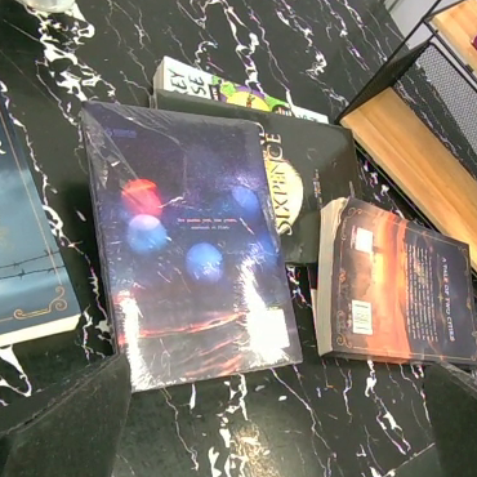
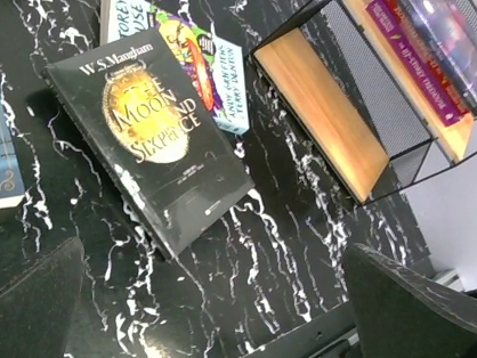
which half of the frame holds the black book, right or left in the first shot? Right.
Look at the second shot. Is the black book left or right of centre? Left.
